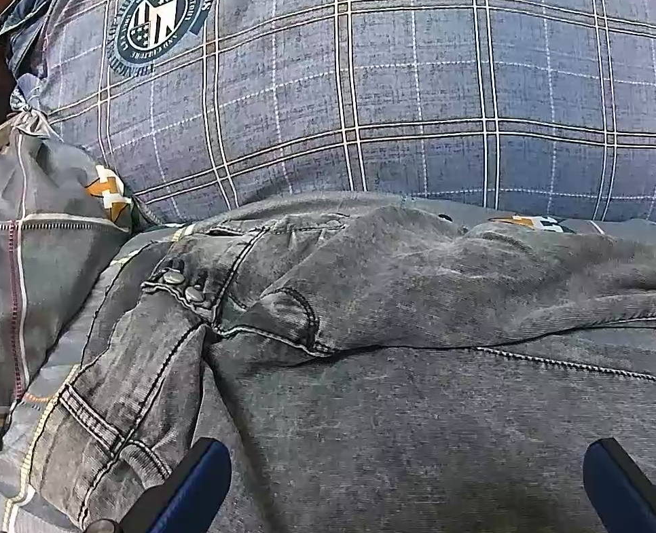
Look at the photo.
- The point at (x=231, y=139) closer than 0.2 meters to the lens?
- No
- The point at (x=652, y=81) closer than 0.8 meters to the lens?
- Yes
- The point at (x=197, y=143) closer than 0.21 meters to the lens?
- No
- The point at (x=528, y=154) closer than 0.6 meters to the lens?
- Yes
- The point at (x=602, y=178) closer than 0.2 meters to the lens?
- No
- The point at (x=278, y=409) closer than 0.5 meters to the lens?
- Yes
